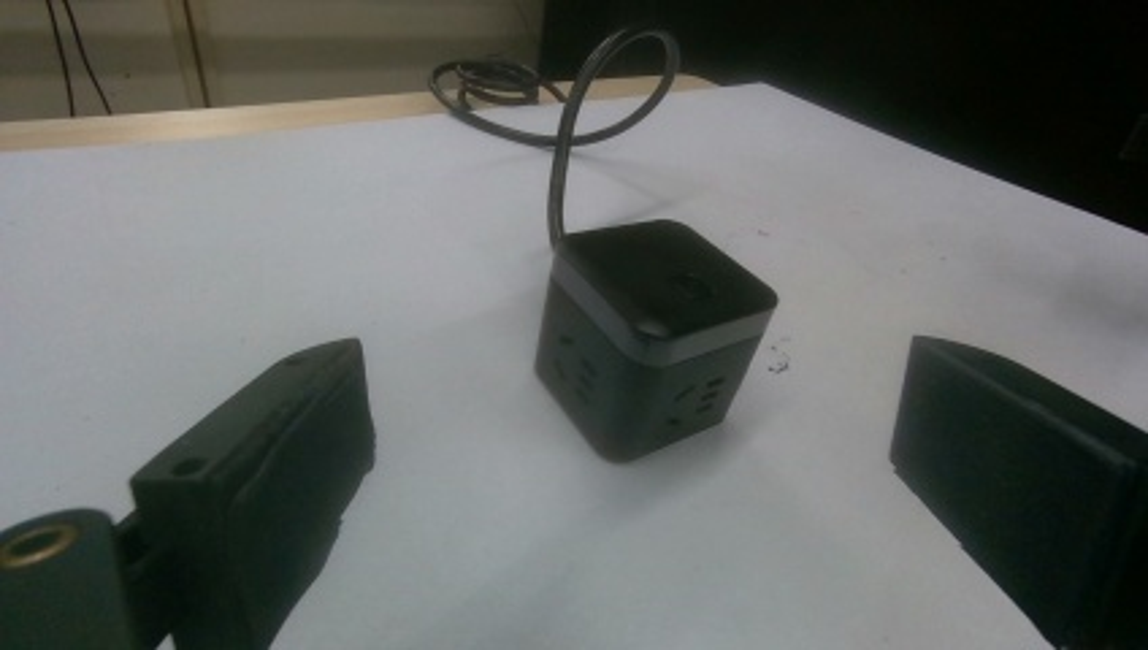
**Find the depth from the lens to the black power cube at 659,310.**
about 6.8 in

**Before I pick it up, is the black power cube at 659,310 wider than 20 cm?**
no

